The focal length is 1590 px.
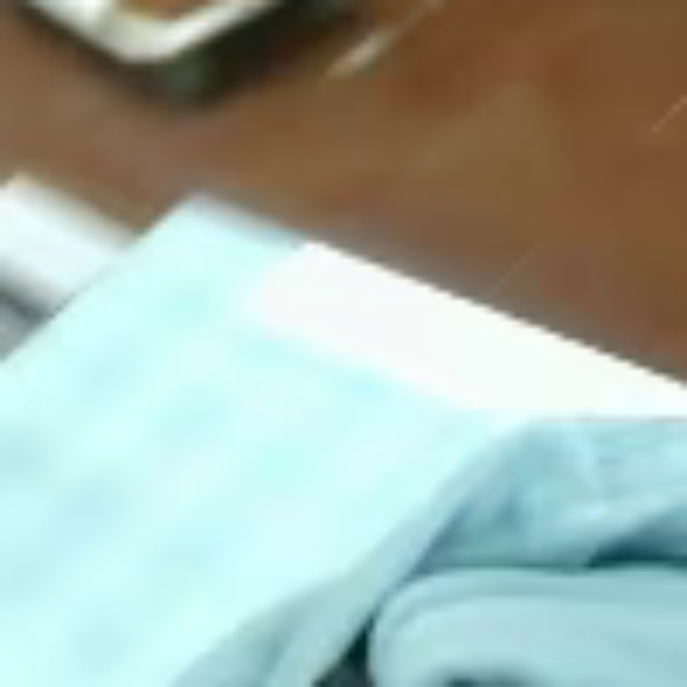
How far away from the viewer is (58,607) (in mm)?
860

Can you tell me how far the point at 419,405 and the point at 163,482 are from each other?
0.153m

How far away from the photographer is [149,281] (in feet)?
3.415

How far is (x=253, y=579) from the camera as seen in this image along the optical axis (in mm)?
843

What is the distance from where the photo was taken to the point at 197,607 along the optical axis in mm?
838

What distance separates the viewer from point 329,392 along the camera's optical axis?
3.057 ft

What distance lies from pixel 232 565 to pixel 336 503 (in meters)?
0.066

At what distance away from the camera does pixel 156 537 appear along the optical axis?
87.9 centimetres

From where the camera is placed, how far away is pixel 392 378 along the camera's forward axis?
93.0 centimetres

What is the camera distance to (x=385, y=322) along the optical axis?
96.5 cm

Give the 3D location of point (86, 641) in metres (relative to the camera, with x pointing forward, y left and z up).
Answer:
(0.838, 0.135, -0.158)

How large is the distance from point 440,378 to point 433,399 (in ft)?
0.057

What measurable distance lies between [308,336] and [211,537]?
0.517 feet

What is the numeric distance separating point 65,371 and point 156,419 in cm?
8.4

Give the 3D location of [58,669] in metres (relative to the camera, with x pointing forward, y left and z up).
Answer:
(0.829, 0.148, -0.170)

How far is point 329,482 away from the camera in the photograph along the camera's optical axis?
34.67 inches

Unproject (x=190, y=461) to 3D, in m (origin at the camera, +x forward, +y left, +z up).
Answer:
(0.916, 0.088, -0.068)
